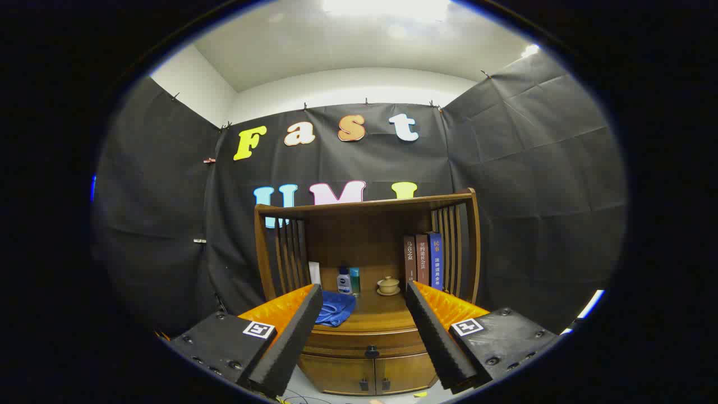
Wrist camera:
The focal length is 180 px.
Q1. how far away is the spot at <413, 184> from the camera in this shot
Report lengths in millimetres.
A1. 1179mm

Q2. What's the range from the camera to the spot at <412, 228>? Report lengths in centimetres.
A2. 72.9cm

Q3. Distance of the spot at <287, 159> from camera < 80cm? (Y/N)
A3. N

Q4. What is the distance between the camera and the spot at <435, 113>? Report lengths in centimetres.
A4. 135.2cm

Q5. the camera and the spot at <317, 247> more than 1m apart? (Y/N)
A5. N

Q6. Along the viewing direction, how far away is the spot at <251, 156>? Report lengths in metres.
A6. 1.157m

